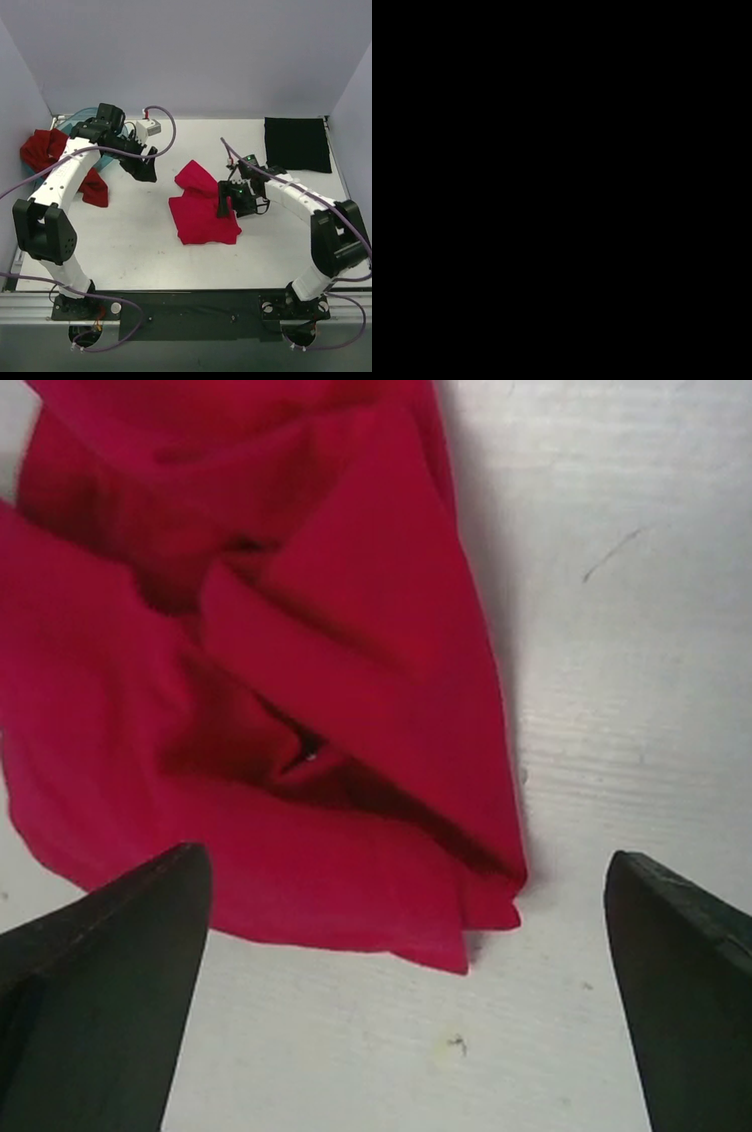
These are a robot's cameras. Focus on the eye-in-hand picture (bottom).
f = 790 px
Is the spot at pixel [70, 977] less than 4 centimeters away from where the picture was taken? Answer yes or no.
No

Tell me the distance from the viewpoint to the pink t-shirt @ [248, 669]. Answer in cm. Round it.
I'd estimate 24 centimeters.

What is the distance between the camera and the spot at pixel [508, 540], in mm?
That's 243 millimeters.

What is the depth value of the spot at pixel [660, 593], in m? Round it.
That's 0.23 meters.

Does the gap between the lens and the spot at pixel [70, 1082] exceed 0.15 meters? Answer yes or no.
No

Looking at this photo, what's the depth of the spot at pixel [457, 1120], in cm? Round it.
Around 32 centimeters.

